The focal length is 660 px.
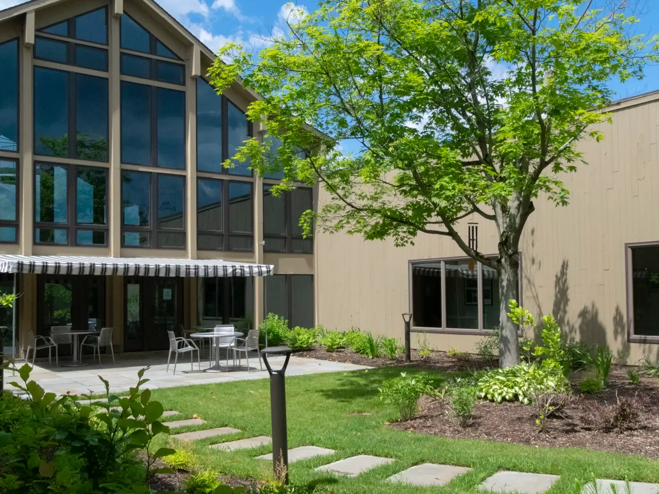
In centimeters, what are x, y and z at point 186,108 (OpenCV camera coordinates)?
(-369, -361, 1763)

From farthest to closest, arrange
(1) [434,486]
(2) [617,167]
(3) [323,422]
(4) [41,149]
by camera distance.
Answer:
(4) [41,149] > (2) [617,167] > (3) [323,422] > (1) [434,486]

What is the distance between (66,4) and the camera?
53.3 ft

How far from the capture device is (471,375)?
10.1m

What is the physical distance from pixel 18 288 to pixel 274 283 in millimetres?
6236

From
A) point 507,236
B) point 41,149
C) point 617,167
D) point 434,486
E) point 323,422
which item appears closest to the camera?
point 434,486

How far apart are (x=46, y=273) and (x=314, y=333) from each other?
664cm

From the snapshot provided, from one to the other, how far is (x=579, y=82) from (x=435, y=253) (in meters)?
6.99

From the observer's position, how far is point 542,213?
12.3 metres

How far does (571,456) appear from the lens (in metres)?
5.54

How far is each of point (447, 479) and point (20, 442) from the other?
11.2 ft

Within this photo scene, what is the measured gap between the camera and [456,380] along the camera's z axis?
9.12 meters

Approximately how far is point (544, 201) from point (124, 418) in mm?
11135

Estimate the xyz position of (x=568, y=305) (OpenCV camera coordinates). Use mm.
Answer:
(4417, 1087, 11759)

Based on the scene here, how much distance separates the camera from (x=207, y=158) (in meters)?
17.8

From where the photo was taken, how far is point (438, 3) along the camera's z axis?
921 centimetres

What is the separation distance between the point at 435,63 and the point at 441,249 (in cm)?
610

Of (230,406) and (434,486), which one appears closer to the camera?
(434,486)

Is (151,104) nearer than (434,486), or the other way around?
(434,486)

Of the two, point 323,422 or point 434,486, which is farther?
point 323,422

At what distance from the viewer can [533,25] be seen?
7910mm

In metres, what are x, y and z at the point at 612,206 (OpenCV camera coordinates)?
(4.98, -0.71, 11.16)

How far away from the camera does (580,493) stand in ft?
10.8
